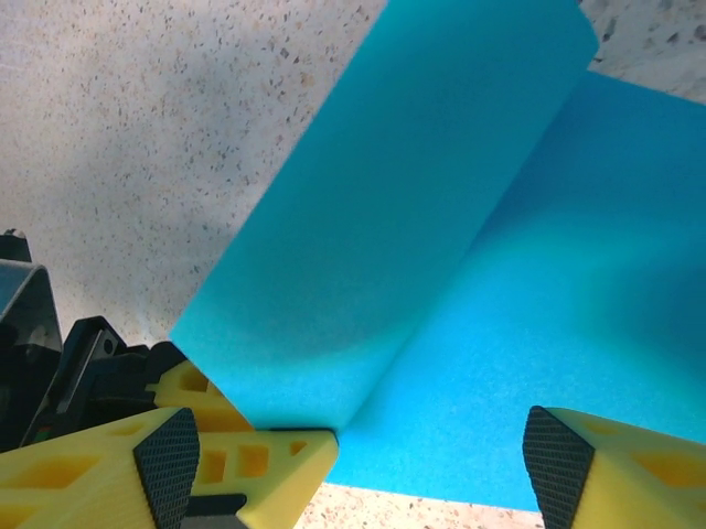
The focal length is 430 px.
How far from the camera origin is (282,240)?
0.110m

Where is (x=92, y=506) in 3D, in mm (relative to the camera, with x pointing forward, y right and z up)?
(59, -36, -33)

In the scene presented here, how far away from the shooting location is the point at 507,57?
0.305ft

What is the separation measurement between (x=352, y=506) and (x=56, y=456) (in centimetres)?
14.4

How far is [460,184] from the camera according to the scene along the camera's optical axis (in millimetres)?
106

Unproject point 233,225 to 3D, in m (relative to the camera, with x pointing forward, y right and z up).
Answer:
(0.208, -0.058, 0.021)

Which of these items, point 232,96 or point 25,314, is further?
point 232,96

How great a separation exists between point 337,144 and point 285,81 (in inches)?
3.42

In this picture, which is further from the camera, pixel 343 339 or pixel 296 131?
pixel 296 131

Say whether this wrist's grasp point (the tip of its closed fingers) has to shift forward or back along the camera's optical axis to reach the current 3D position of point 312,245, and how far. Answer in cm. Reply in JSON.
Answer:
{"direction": "forward", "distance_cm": 1.7}

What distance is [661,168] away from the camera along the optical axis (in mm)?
96

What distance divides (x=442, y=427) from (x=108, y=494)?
0.344ft

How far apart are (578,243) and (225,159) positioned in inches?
6.24

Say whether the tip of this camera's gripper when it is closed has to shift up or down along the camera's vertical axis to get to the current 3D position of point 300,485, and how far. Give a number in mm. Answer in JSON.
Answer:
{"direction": "down", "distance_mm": 35}

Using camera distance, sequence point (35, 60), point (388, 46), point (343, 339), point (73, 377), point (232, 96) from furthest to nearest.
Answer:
point (35, 60) > point (232, 96) > point (73, 377) > point (343, 339) > point (388, 46)

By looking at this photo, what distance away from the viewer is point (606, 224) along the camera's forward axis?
10.4cm

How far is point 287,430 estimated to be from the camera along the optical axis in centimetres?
14.7

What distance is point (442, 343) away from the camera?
0.134m

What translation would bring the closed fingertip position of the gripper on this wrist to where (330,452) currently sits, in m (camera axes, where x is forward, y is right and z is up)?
(0.054, -0.010, -0.028)

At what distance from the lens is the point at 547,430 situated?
0.271ft

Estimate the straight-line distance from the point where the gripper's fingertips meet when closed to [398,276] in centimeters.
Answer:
4.2

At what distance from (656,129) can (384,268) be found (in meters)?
0.070

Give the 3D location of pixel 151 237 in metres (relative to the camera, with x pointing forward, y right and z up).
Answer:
(0.266, -0.125, 0.019)

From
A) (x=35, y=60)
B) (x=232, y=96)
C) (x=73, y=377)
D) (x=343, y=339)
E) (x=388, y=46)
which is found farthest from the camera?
(x=35, y=60)

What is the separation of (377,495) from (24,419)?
0.418 ft

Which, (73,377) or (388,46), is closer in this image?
(388,46)

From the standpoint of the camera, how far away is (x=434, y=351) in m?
0.136
